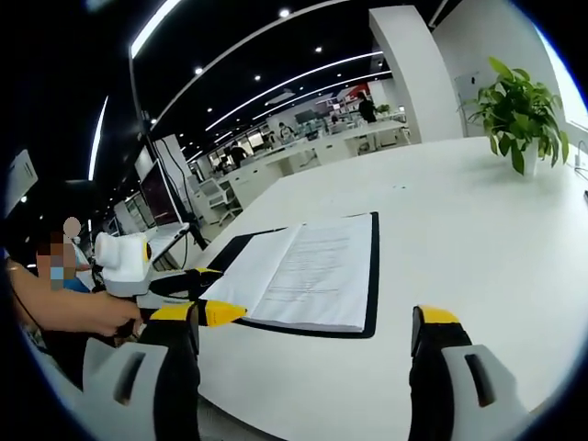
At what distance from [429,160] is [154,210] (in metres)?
1.160

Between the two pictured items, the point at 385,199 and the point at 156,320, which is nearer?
the point at 156,320

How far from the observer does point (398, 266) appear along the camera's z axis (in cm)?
28.7

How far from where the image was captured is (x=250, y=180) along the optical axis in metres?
2.713

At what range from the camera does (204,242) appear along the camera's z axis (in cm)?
77.4

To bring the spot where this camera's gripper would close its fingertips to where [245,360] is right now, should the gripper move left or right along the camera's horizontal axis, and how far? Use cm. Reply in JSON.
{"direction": "left", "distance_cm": 8.9}

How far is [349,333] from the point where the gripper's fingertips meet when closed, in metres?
0.142

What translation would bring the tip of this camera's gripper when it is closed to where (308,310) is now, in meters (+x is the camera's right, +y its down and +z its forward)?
(0.005, 0.065, 0.143)

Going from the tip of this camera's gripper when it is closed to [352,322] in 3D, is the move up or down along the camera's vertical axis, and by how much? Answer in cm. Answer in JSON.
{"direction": "down", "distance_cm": 6.4}

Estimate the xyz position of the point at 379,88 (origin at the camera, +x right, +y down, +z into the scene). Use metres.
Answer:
(2.563, -4.486, 4.852)

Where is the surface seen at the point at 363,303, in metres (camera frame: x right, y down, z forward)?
(0.084, 0.108, 0.242)

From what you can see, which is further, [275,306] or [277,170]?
[277,170]

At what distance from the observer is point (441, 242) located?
0.930ft

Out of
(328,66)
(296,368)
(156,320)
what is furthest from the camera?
(328,66)

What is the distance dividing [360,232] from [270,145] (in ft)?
18.832

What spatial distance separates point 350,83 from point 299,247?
6.735 m

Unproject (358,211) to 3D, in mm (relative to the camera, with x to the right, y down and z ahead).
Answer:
(148, -34, 492)

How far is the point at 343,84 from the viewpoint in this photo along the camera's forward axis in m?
5.050

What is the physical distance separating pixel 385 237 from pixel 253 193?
8.649ft

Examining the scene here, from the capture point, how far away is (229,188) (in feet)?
10.157

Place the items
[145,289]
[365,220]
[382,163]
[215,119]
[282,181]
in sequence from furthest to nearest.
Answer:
[215,119]
[282,181]
[382,163]
[365,220]
[145,289]

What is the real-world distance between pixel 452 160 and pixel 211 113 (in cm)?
539.2

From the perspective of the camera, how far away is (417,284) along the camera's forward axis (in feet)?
0.792

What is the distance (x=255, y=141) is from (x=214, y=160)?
1.396 meters

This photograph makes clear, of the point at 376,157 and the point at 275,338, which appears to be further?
the point at 376,157

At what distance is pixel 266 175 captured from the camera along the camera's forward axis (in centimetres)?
266.6

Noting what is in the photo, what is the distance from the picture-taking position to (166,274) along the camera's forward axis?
0.222m
